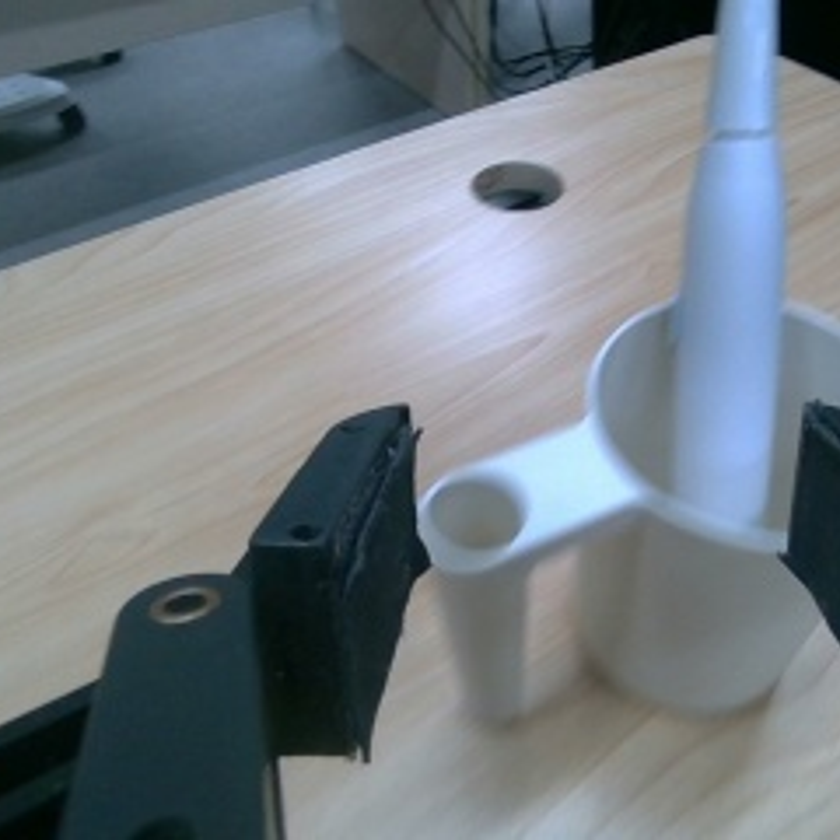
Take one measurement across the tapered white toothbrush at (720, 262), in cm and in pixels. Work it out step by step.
Real size ≈ 2.1 cm
Edges: (684, 262), (782, 262)
Size in pixels = 782 - 684 = 98 px
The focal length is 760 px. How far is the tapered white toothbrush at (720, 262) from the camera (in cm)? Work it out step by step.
Distance = focal length · real size / size in pixels = 760 · 2.1 / 98 = 16.3 cm
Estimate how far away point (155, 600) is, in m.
0.068
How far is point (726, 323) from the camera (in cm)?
16.8
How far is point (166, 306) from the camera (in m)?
0.337
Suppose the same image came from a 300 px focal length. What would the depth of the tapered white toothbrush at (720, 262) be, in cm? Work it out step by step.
Distance = focal length · real size / size in pixels = 300 · 2.1 / 98 = 6.4 cm
